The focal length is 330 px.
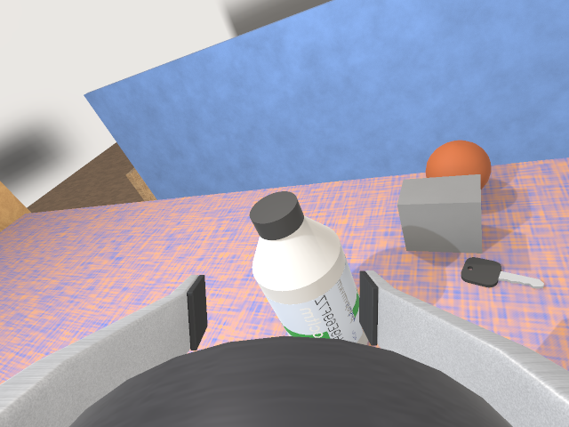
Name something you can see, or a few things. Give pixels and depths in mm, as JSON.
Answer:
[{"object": "block", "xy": [442, 213], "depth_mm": 265}, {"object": "bottle", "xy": [304, 272], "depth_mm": 192}, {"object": "key", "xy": [492, 274], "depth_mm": 253}, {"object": "ball", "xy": [459, 161], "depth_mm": 299}]

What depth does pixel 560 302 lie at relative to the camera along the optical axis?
223 mm

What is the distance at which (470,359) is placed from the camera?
3.33 inches

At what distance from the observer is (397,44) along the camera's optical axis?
0.63 meters

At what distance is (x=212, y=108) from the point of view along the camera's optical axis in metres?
0.86

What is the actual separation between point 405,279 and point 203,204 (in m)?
0.34

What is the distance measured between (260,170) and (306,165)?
0.472ft

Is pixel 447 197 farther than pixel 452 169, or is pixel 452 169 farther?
pixel 452 169

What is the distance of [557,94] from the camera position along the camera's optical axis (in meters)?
0.59

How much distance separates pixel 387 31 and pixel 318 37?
0.13 meters

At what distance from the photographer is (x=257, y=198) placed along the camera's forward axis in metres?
0.48

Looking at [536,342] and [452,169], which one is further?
[452,169]

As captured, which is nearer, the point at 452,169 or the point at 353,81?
the point at 452,169

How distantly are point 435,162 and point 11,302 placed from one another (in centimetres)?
60.5

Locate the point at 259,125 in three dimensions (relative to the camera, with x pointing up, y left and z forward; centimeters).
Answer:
(22.4, 6.5, 84.9)

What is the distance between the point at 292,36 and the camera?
0.68 metres

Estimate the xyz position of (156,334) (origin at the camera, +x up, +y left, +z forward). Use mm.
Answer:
(-39, 41, 105)

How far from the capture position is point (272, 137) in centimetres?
85.9
